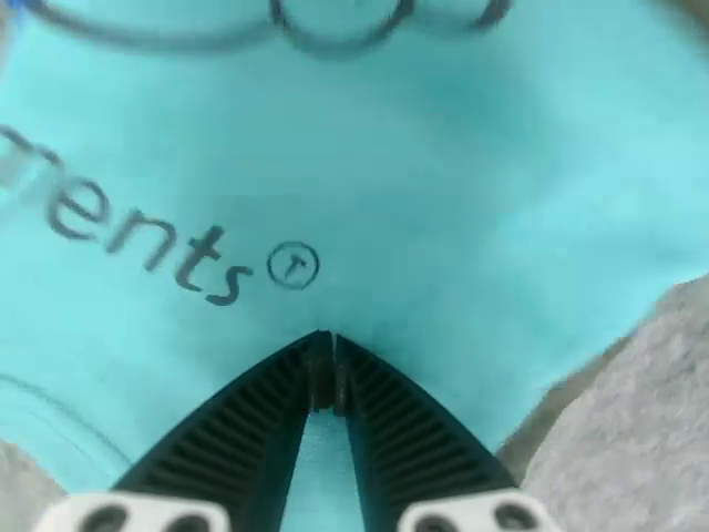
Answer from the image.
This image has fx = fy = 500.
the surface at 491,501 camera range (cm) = 8
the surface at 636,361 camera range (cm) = 20
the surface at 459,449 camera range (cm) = 9
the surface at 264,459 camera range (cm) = 9
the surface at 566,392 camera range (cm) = 20
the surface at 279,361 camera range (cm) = 12
